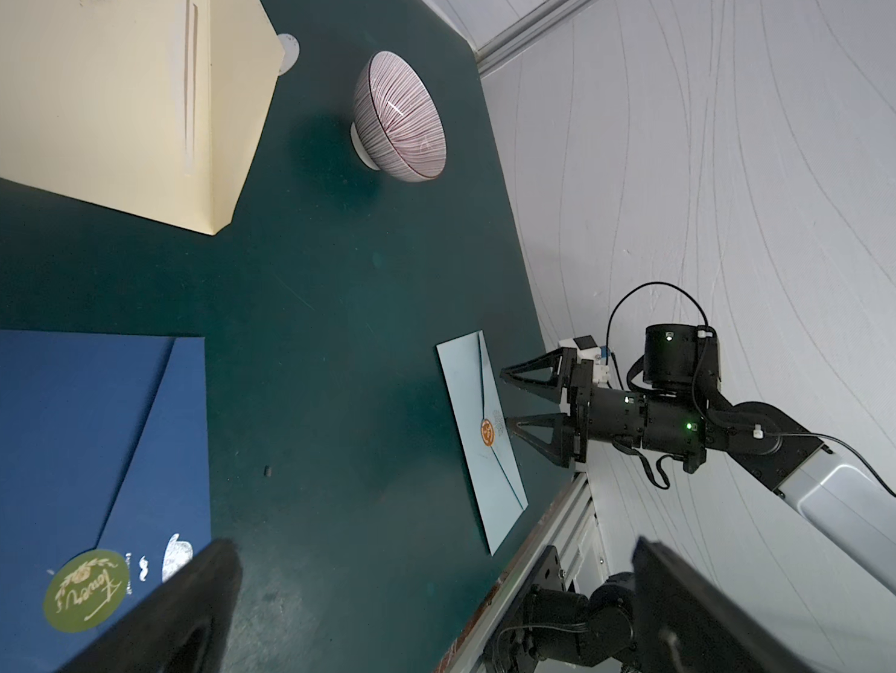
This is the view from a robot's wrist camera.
The gripper should point straight at the round green-gold sticker. How far must it move in each in-plane direction (millimetres)?
left by 157 mm, then down by 88 mm
Which direction along each gripper axis, and how far, to get the fingertips on the cream envelope at pixel <121, 81> (millimetres)?
left by 185 mm, then up by 104 mm, then forward by 210 mm
How much farther forward along the gripper's pointing direction is the round green-gold sticker than the fingertips (millimetres)?
about 53 mm
